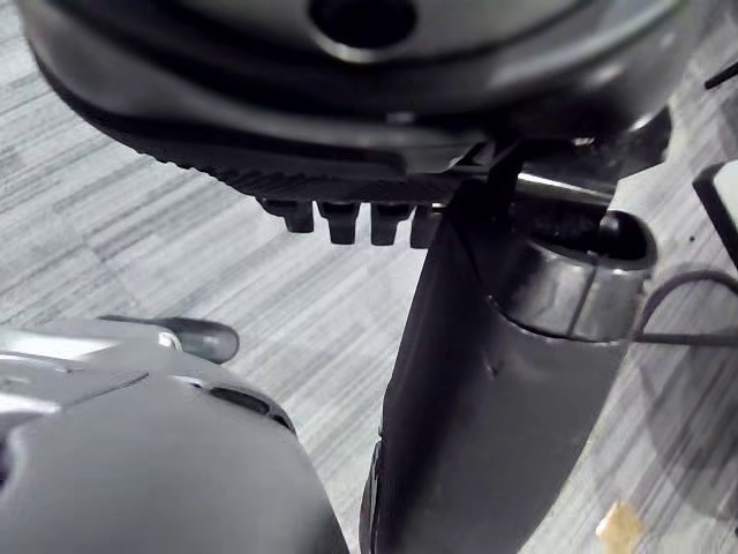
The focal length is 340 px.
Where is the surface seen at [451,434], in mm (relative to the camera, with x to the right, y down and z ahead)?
(12, 24, 61)

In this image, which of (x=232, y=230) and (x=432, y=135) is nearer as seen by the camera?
(x=432, y=135)

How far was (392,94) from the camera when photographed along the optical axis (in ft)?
0.147

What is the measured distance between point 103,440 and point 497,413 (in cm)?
14.7

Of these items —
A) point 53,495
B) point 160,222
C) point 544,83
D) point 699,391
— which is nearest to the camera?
point 544,83

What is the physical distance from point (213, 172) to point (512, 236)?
58 millimetres

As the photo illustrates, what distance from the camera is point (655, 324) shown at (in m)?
0.920

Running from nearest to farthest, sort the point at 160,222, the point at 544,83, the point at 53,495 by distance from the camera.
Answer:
the point at 544,83
the point at 53,495
the point at 160,222

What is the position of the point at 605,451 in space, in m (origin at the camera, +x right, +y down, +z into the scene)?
(0.557, 0.384, 0.848)

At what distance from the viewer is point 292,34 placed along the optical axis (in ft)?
0.131

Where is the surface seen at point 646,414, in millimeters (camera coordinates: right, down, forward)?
(696, 309, 895)

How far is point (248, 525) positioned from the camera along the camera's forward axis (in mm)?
112

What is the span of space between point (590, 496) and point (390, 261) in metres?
0.755

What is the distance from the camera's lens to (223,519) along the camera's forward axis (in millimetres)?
112

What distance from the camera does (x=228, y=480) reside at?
129mm

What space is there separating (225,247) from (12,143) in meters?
0.336

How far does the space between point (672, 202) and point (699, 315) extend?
0.336 meters

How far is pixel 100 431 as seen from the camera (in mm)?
134

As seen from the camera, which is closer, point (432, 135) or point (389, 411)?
point (432, 135)

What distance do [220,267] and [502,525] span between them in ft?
1.961

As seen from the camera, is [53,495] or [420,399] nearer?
[420,399]

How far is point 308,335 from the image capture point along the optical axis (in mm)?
621

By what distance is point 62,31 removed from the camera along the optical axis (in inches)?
1.60
